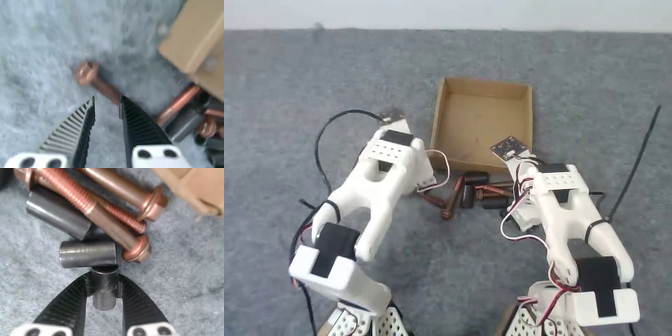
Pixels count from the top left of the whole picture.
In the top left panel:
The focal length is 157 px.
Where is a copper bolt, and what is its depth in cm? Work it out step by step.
Position in the image: (95, 81)
Opposite edges: (77, 68), (120, 92)
Size in pixels = sqrt((120 - 77)**2 + (92 - 68)**2) = 49 px
Actual size ~ 3.8 cm
Depth = focal length * actual size / size in pixels = 157 * 3.8 / 49 = 12.2 cm
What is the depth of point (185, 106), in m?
0.132
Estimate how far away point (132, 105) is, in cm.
11.6
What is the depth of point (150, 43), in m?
0.108
